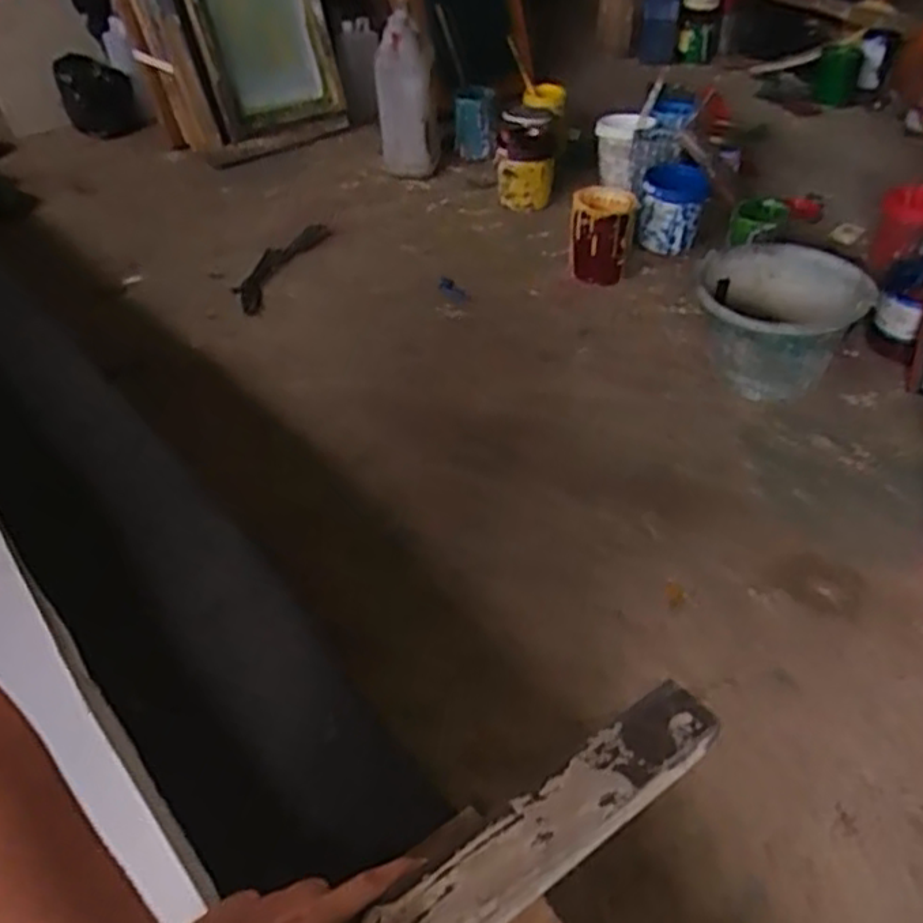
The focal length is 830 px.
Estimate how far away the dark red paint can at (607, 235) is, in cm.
143.8
